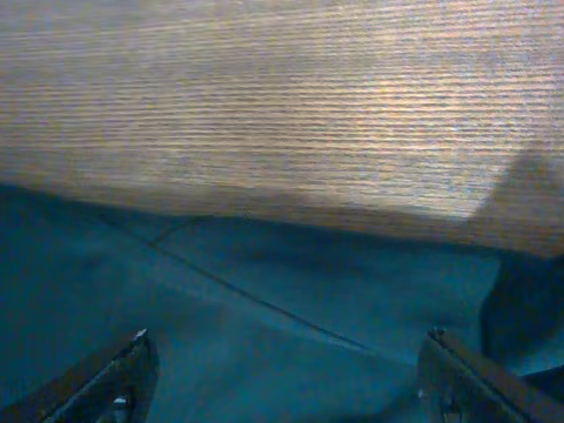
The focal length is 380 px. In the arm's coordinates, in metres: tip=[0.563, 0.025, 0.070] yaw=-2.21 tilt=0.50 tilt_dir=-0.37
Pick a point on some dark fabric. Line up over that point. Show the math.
Dark fabric: at (287, 310)
Going straight down, the gripper lands at: (308, 301)
Error right in the image ≈ -0.009 m
Error up in the image ≈ -0.004 m
Image right, in the arm's axes = (cos(yaw), sin(yaw)) = (cos(-2.21), sin(-2.21)) = (-0.597, -0.803)
Image up, in the arm's axes = (-sin(yaw), cos(yaw)) = (0.803, -0.597)
Move = error right × image right + error up × image up = -0.009 × (-0.597, -0.803) + (-0.004) × (0.803, -0.597) = (0.002, 0.010) m
Target = tip + move = (0.563, 0.025) + (0.002, 0.010) = (0.565, 0.035) m
Length of the move = √(0.002² + 0.010²) = 0.010 m
Lined up to begin with (within 0.02 m)? 0.010 < 0.02, so yes
